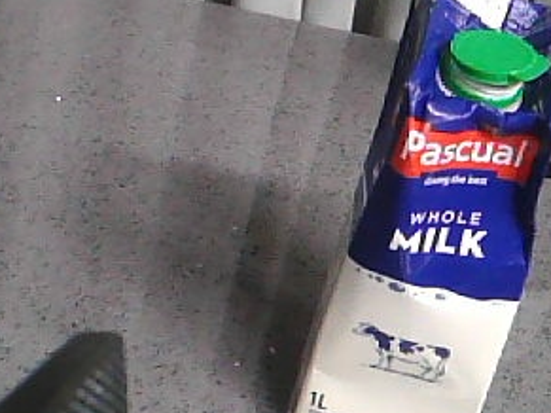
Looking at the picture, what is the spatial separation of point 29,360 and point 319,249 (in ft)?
0.56

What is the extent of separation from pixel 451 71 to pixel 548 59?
34 millimetres

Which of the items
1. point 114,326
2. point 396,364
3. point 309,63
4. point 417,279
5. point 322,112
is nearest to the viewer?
point 417,279

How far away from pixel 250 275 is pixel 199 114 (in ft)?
0.53

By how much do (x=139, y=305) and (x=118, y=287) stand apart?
17mm

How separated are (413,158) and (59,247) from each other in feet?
0.79

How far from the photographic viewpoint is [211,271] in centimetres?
49.6

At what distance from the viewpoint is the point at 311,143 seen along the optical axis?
2.026 ft

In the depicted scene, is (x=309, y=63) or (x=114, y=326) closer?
(x=114, y=326)

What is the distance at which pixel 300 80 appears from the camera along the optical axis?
685mm

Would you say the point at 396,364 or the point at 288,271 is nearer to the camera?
the point at 396,364

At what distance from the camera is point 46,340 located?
1.445 feet

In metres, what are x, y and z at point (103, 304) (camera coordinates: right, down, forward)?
(-0.082, 0.047, 0.465)

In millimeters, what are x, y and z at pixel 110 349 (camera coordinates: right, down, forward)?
(-19, 17, 113)

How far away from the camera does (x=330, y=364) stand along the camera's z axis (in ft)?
1.24

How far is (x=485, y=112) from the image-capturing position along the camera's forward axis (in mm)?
310

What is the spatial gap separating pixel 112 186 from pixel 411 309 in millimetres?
247

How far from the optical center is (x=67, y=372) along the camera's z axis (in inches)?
4.17

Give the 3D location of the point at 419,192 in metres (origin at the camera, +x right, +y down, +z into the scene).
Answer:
(0.050, -0.005, 0.319)

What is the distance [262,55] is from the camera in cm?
70.5

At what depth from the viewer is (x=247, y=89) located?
659 mm

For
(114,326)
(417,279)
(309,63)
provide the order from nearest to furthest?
(417,279), (114,326), (309,63)

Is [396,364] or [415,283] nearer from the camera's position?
[415,283]
